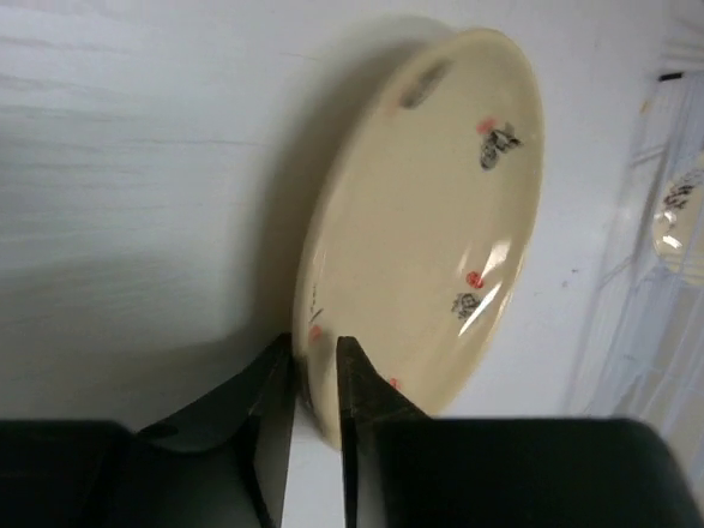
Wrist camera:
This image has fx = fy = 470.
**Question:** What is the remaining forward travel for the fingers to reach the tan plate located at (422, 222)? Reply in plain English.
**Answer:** Around 5.1 cm forward.

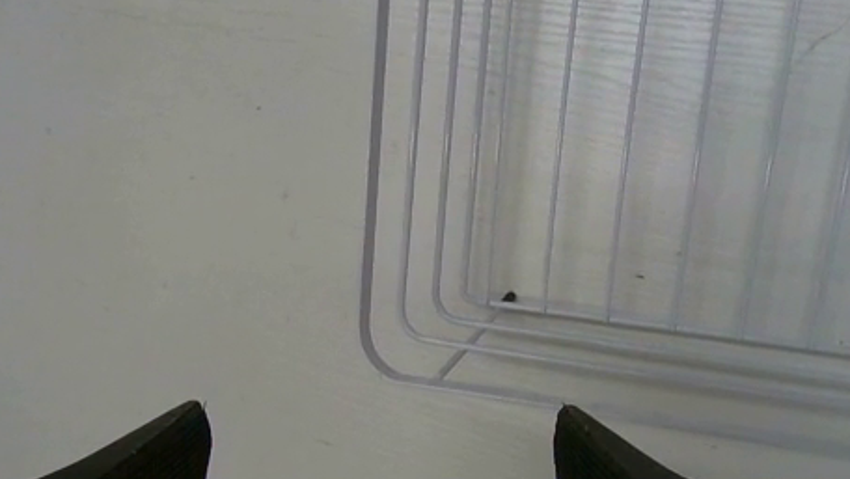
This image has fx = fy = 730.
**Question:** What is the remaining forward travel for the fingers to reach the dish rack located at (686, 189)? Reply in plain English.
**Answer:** Around 19.4 cm forward.

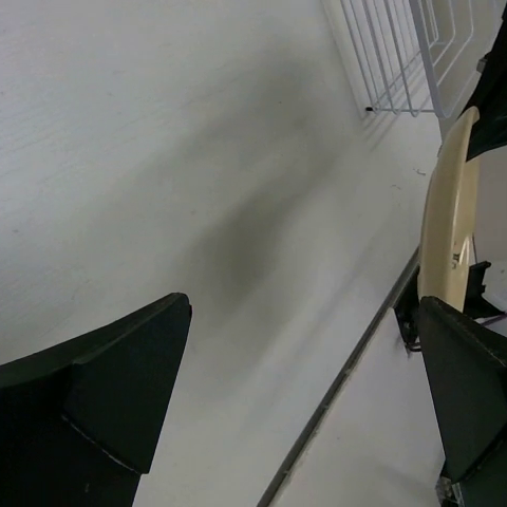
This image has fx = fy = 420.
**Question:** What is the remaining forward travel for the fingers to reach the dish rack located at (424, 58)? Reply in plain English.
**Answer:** Around 38.9 cm forward.

